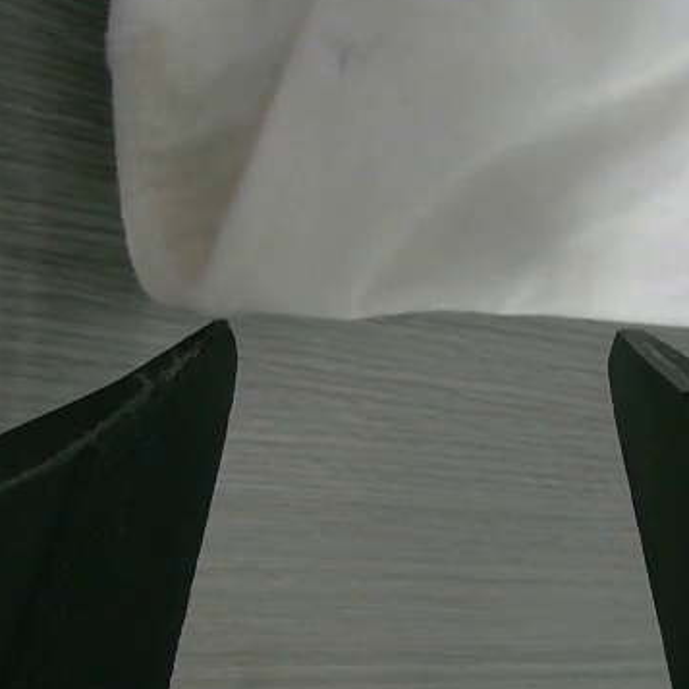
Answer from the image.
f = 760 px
<question>whats the distance to the large cream-white cloth t-shirt at (647,55) from the gripper fingers</question>
<answer>Approximately 73 mm.</answer>
